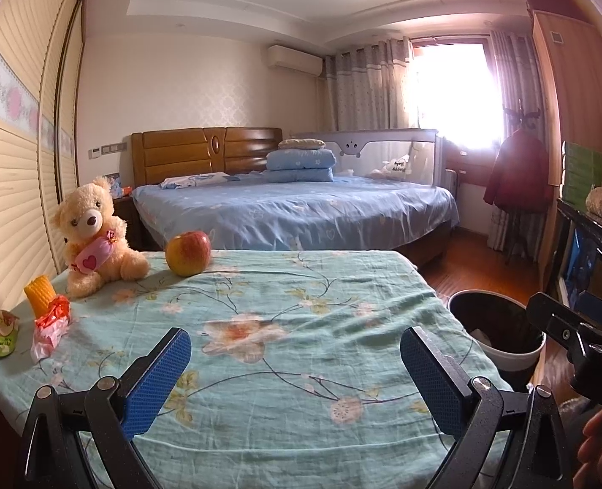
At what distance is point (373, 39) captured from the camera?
2336 mm

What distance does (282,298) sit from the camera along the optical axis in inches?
15.27

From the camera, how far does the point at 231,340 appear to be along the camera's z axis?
11.47 inches

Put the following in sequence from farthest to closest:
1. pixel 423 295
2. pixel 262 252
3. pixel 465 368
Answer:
1. pixel 262 252
2. pixel 423 295
3. pixel 465 368

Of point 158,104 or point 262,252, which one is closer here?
point 262,252

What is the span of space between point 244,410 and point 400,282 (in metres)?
0.33

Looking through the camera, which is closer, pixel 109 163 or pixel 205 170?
pixel 109 163

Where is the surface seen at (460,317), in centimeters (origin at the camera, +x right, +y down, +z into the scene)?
(29.8, 13.1, 40.7)

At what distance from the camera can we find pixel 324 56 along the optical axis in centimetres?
296.3

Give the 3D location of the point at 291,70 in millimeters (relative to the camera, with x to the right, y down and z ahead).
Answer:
(-113, -2310, 2907)

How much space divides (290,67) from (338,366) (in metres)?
3.48

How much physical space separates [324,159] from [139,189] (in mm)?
1562

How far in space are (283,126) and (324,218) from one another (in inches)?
104.65

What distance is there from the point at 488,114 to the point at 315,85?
92.08 inches

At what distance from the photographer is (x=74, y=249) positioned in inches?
13.93

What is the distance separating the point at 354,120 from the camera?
9.785 feet

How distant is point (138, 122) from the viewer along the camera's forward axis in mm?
1948

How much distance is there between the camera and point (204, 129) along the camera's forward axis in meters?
2.37

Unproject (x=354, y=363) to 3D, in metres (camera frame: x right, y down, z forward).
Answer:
(0.057, 0.124, 0.249)

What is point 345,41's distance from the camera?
2.51m

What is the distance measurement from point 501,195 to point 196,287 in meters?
2.33

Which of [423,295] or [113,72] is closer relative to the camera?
[423,295]

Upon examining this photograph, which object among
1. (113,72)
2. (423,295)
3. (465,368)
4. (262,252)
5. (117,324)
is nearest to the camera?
(465,368)
